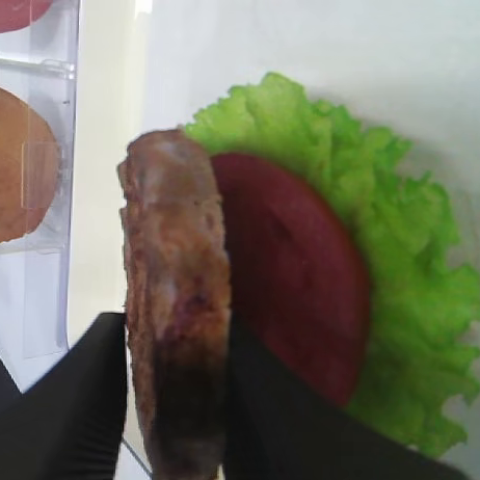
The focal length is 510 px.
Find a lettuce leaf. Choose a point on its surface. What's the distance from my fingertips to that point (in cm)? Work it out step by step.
Where the fingertips would meet: pixel (170, 337), depth ≈ 12.2 cm
Lettuce leaf: pixel (399, 220), depth ≈ 11.1 cm
Forward = object depth - fingertip depth = 11.1 - 12.2 = -1.1 cm
Right of the fingertips ≈ 5.0 cm
Down from the fingertips ≈ -2.8 cm
Straight-line distance = √(forward² + right² + down²) = √((-1.1)² + 5.0² + (-2.8)²) = 5.8 cm
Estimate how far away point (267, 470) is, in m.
0.063
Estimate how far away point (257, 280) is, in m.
0.140
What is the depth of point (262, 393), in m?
0.081
